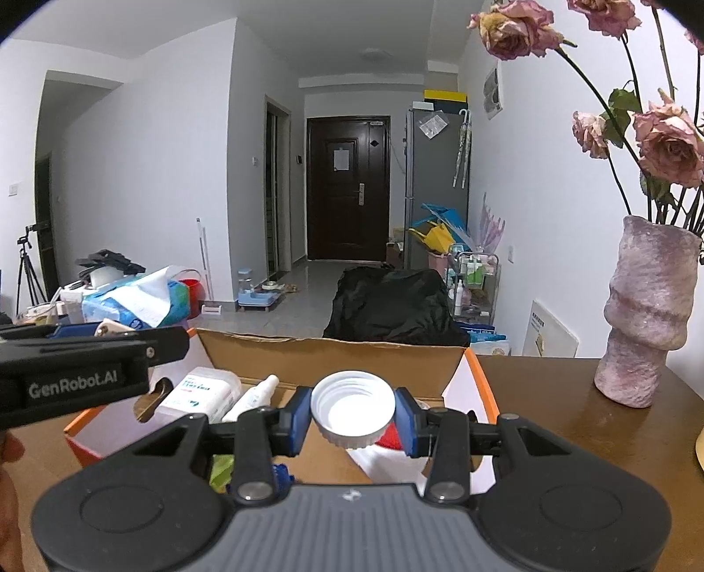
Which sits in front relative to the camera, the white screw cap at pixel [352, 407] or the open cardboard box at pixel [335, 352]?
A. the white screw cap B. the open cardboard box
A
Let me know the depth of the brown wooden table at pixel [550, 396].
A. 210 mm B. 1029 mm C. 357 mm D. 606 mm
C
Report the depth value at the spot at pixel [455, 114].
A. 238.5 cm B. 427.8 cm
A
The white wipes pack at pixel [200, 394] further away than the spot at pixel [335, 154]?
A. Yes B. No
B
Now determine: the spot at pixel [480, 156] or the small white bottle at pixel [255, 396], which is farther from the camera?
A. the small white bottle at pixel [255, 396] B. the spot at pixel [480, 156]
B
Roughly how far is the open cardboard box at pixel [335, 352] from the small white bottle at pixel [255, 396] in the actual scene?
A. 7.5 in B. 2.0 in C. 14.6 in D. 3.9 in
D
